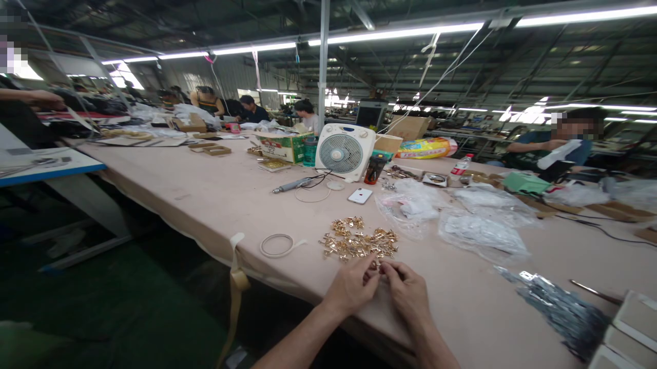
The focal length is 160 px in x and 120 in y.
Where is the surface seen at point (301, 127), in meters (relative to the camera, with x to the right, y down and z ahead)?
(-0.181, -0.445, 0.954)

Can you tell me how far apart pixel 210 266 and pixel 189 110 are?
6.436 ft

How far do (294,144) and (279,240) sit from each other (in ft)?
2.379

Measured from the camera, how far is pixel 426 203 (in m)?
0.638

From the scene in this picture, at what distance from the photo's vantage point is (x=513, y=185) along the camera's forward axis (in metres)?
0.896

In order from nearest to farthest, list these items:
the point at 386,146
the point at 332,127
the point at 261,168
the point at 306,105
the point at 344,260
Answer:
the point at 344,260
the point at 332,127
the point at 261,168
the point at 386,146
the point at 306,105

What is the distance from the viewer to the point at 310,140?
0.997 m

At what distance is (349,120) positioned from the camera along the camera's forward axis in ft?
19.122

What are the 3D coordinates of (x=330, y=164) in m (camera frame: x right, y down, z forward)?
(-0.012, -0.143, 0.920)

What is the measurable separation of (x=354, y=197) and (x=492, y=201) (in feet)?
2.128

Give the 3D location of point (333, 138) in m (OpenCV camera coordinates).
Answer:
(0.004, -0.315, 0.844)

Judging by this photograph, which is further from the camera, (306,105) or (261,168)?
(306,105)

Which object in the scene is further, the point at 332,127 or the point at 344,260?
the point at 332,127

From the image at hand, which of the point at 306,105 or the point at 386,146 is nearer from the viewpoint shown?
the point at 386,146

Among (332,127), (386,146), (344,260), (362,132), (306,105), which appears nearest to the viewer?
(344,260)

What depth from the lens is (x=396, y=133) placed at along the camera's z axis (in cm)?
206.8

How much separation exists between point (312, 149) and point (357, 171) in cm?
37.5

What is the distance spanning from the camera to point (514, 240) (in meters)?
0.511

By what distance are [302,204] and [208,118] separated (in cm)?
201.9

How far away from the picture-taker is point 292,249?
1.433 feet

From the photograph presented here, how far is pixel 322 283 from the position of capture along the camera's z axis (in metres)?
0.363

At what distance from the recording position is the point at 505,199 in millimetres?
759

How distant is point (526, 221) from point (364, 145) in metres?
0.800
